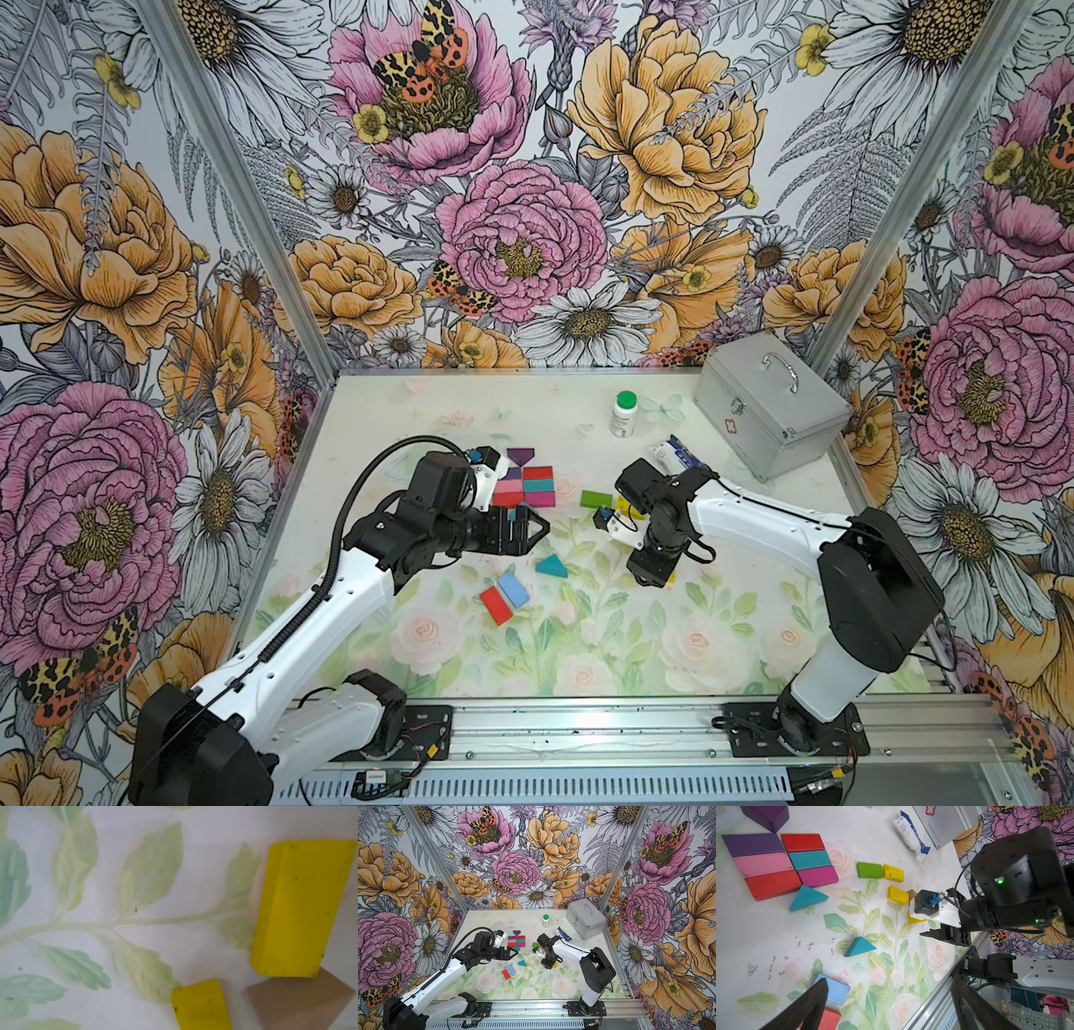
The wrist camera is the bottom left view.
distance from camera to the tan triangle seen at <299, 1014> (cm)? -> 9.3
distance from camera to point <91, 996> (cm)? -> 12.3
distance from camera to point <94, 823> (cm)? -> 9.9
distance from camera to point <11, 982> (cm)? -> 11.9
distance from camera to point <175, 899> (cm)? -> 10.9
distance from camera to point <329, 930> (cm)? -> 9.8
